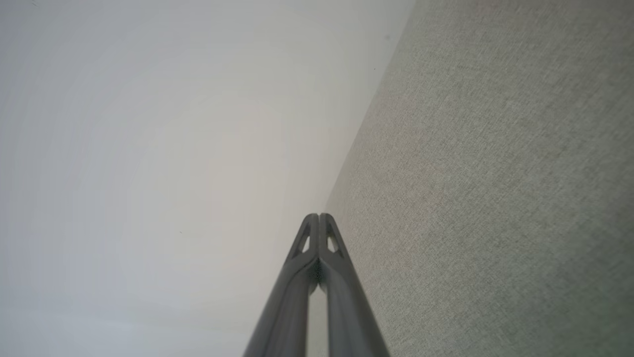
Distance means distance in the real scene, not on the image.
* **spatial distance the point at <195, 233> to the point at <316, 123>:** 0.473 m
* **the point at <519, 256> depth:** 0.125 m
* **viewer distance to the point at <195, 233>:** 0.708 m
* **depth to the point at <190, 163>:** 0.600 m
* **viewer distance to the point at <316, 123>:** 0.604 m
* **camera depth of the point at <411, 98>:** 0.254 m
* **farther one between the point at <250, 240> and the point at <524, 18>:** The point at <250, 240>
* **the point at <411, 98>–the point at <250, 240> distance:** 0.656 m
